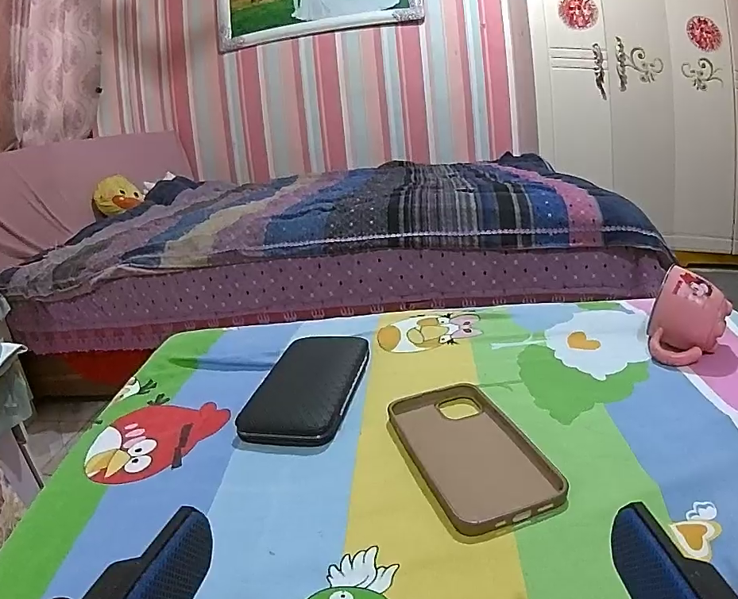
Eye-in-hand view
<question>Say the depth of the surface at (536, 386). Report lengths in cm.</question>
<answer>Its depth is about 38.6 cm.</answer>
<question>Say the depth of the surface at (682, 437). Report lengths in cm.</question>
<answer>Its depth is about 29.0 cm.</answer>
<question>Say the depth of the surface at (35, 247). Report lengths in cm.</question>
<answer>Its depth is about 171.8 cm.</answer>
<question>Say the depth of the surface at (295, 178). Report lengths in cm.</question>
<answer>Its depth is about 272.4 cm.</answer>
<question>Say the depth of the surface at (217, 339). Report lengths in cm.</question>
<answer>Its depth is about 55.9 cm.</answer>
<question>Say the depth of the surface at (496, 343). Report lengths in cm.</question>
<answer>Its depth is about 46.4 cm.</answer>
